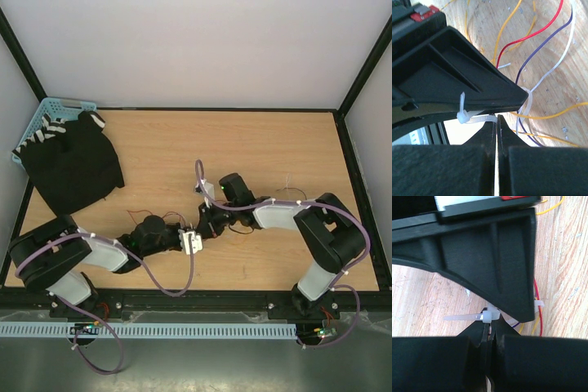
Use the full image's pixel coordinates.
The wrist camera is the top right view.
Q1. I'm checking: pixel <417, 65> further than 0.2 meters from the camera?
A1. no

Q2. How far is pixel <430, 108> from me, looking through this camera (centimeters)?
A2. approx. 10.5 centimeters

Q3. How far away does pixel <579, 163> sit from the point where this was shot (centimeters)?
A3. approx. 3.0 centimeters

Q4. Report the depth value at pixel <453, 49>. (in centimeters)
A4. approx. 13.1 centimeters

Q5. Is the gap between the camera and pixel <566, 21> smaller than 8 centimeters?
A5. no

